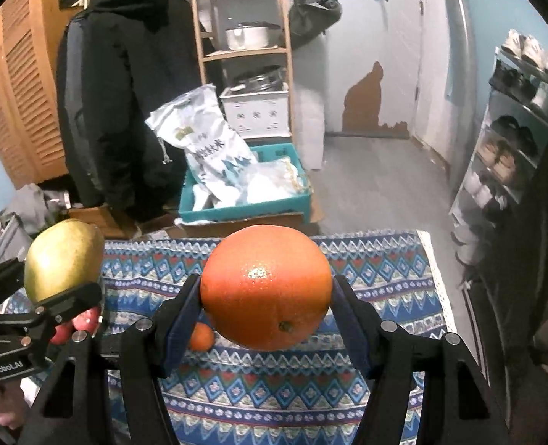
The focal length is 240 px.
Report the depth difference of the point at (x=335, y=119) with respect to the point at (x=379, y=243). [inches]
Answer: 43.4 in
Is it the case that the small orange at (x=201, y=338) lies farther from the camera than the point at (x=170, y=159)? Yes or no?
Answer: no
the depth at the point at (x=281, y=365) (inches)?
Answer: 12.4 in
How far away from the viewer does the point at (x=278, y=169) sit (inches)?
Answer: 23.7 in
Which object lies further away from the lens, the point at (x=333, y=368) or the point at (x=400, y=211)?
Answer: the point at (x=400, y=211)
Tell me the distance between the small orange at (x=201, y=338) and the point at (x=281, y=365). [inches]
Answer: 5.1 in
